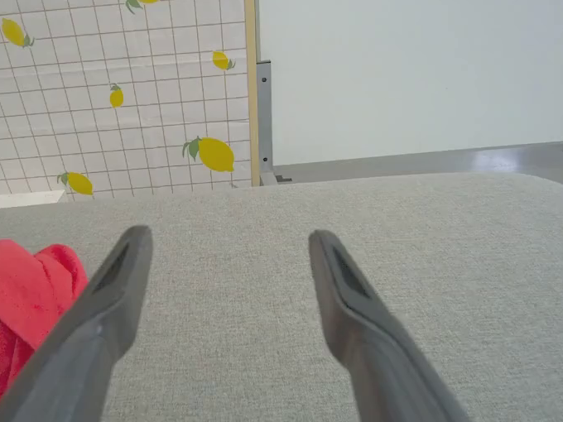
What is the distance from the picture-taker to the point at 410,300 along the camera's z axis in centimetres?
29.9

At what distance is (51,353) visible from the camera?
64 millimetres

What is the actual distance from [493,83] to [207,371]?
3.944ft

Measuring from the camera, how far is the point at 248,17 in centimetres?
81.4

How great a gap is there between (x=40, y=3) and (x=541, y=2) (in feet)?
3.853

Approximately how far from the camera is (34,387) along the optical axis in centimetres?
5.8

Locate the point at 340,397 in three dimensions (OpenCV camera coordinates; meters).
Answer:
(0.031, 0.102, 0.231)

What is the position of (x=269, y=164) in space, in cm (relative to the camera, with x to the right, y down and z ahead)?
(-3.5, -13.1, 116.1)

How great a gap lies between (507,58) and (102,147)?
3.476 feet

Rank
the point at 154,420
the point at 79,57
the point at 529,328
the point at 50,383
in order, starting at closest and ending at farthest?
1. the point at 50,383
2. the point at 154,420
3. the point at 529,328
4. the point at 79,57

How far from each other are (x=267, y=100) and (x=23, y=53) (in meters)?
0.583

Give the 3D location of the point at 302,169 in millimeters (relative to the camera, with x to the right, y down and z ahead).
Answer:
(59, -121, 1213)

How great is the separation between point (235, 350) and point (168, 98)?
72.9cm

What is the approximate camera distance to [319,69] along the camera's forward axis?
1073 mm

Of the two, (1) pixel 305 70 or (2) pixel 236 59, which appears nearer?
(2) pixel 236 59

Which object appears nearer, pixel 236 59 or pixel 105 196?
pixel 236 59

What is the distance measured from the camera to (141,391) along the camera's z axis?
0.726ft

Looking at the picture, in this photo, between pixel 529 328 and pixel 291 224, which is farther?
pixel 291 224

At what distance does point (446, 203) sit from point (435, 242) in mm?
81

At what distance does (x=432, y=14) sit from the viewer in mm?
1053

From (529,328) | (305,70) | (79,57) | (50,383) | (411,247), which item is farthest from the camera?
(305,70)

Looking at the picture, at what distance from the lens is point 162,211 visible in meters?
0.407

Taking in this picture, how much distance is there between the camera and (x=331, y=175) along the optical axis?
1.233m
